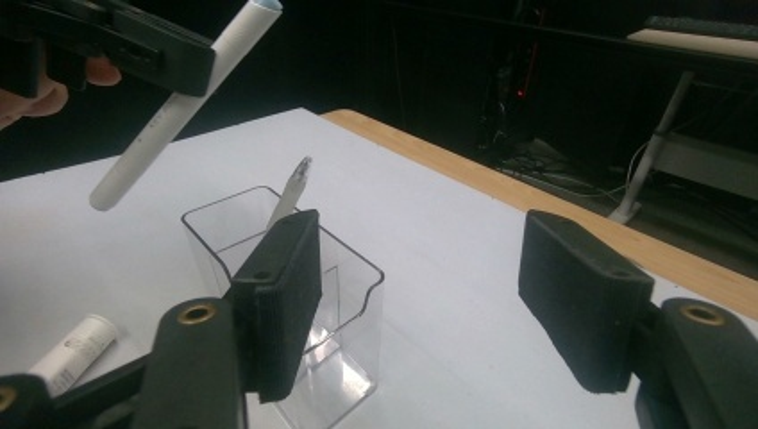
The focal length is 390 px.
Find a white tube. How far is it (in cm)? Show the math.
Position in the image: (61, 367)
Edges: (63, 340), (88, 366)
Size in the image = sqrt((88 - 63)^2 + (366 - 340)^2) = 36 px
True size: about 2.3 cm
Depth = focal length * true size / size in the image = 390 * 2.3 / 36 = 24.9 cm
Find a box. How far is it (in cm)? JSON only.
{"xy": [338, 370], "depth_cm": 21.0}
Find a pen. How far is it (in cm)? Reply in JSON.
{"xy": [299, 179], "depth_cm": 24.2}
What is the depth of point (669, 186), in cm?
181.1
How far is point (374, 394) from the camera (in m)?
0.258
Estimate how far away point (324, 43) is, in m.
1.287
